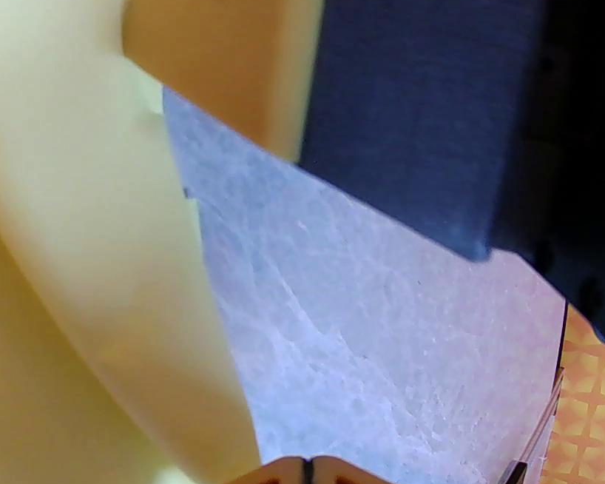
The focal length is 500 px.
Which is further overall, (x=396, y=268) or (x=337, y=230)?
(x=396, y=268)

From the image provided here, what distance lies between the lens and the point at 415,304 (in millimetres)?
182

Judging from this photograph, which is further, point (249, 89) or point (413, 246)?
point (413, 246)

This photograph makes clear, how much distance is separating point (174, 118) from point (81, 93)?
23 mm

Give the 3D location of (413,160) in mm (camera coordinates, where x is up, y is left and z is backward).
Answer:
(11, -15, -64)

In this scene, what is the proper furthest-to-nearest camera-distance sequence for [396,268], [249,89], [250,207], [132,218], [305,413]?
[396,268] → [305,413] → [250,207] → [132,218] → [249,89]

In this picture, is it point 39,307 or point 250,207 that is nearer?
point 39,307

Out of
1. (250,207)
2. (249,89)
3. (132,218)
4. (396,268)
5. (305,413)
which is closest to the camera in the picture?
(249,89)

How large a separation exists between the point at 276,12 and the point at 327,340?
0.10 meters

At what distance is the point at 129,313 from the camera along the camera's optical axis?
3.24 inches

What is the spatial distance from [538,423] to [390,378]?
0.43 metres

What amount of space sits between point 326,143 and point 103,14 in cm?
4.6

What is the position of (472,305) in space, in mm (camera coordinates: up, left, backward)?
(-32, -84, -234)

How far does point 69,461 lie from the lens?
0.259 feet

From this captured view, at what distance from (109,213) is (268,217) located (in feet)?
0.15

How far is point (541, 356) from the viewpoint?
431 millimetres

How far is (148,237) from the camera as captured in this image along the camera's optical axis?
85mm

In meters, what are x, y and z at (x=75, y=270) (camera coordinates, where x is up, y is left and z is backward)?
(-0.005, 0.036, -0.073)

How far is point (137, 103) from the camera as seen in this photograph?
0.08m

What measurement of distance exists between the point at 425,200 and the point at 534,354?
39.4cm

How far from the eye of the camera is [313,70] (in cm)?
5.9

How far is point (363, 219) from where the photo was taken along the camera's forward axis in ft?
0.48

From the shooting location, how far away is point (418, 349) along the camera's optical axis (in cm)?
19.0
